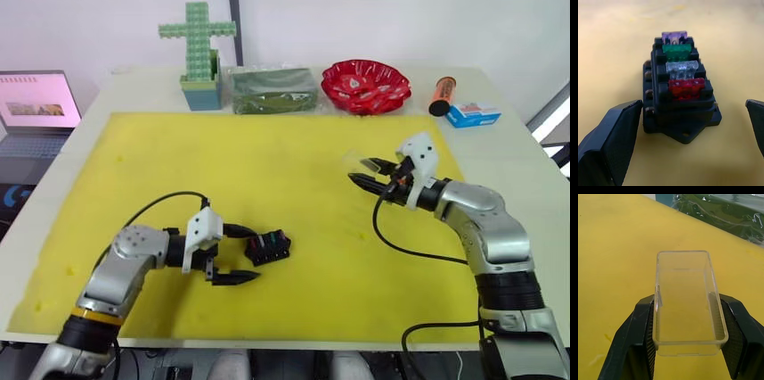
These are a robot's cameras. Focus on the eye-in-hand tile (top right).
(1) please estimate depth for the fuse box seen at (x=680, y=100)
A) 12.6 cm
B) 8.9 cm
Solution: B
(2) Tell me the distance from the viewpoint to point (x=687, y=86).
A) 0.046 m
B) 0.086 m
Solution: B
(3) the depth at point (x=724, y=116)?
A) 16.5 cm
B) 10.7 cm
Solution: B
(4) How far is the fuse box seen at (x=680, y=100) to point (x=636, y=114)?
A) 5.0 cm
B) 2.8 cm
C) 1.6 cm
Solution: B
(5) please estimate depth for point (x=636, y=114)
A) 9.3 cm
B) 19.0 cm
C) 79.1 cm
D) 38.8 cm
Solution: A
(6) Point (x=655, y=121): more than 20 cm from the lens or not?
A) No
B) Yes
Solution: A
